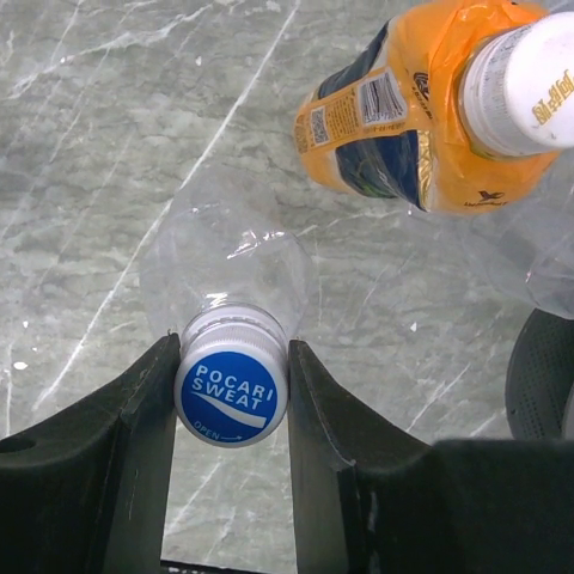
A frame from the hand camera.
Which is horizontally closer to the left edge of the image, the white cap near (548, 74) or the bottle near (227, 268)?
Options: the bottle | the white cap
the bottle

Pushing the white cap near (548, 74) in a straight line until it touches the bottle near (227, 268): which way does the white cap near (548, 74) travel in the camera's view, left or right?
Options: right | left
left

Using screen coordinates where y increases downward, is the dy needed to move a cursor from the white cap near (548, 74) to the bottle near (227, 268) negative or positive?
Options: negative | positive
positive

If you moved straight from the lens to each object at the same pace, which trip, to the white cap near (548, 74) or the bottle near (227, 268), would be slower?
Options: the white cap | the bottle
the bottle

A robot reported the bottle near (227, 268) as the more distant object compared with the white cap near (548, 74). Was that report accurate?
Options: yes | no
yes

